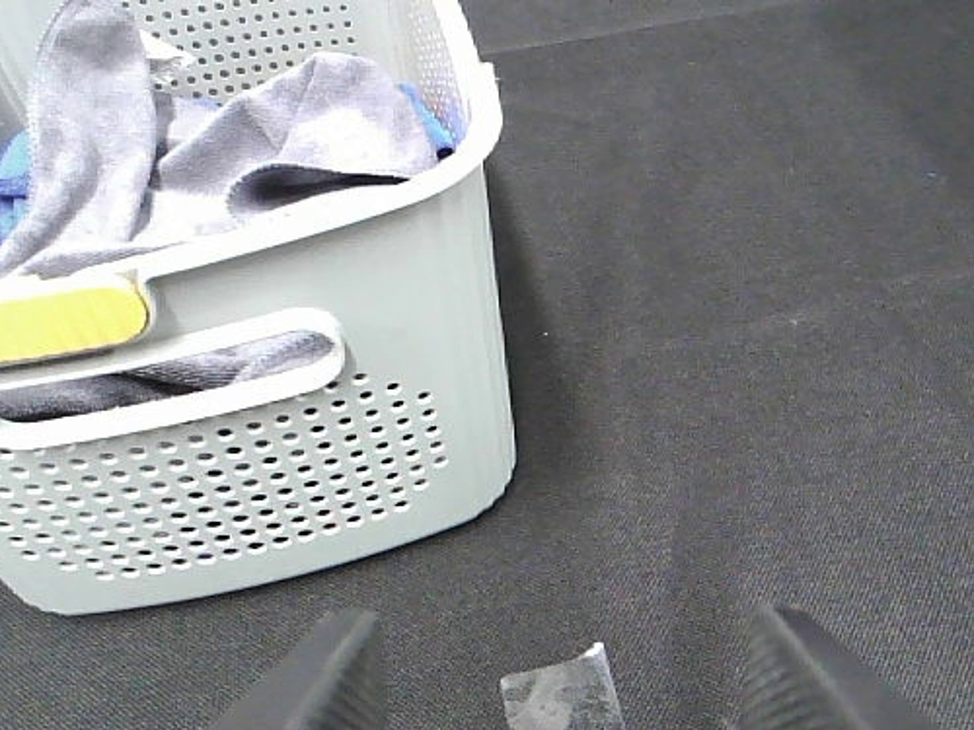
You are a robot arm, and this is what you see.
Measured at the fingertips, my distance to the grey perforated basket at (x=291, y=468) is 10.4in.
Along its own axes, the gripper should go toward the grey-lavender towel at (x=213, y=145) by 6.6in left and 1.2in up.
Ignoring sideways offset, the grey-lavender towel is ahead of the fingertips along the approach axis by 16.1in.
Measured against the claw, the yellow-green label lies left.
